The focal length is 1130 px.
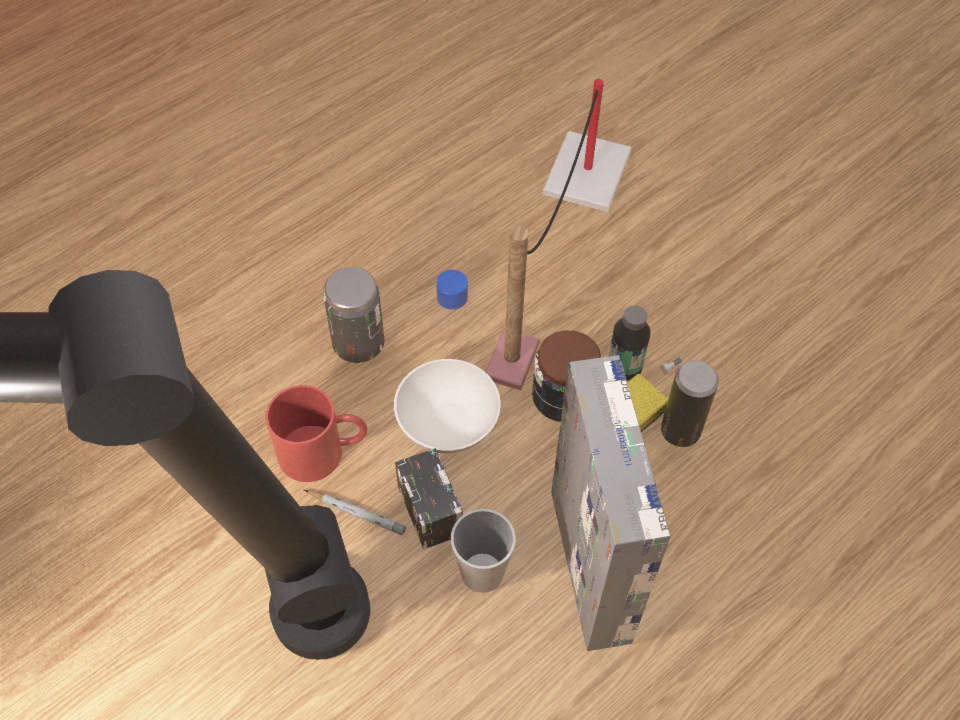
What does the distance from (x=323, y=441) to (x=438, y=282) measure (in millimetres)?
312

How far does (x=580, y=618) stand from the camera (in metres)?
1.329

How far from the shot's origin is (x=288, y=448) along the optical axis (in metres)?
1.362

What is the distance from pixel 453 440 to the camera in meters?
1.462

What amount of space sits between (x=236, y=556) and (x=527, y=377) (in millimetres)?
445

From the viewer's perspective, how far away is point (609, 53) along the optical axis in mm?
1869

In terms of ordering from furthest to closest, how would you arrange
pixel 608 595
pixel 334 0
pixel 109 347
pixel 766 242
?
pixel 334 0 → pixel 766 242 → pixel 608 595 → pixel 109 347

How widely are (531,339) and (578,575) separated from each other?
0.367 metres

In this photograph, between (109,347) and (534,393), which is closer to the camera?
(109,347)

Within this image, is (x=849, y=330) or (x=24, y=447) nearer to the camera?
(x=24, y=447)

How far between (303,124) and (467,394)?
56.7 cm

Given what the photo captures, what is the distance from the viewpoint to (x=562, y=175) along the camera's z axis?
1.701 m

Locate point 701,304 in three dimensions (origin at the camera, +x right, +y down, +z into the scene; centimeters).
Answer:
(31.2, -7.8, 159.0)

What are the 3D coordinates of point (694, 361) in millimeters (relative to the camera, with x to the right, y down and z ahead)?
(262, 2, 1377)

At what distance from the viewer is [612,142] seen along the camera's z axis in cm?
173.8

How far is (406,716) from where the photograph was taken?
50.11 inches

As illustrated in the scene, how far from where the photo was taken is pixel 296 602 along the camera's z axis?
46.00 inches

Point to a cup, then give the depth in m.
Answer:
(482, 548), 1.367 m

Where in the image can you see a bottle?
(631, 340)
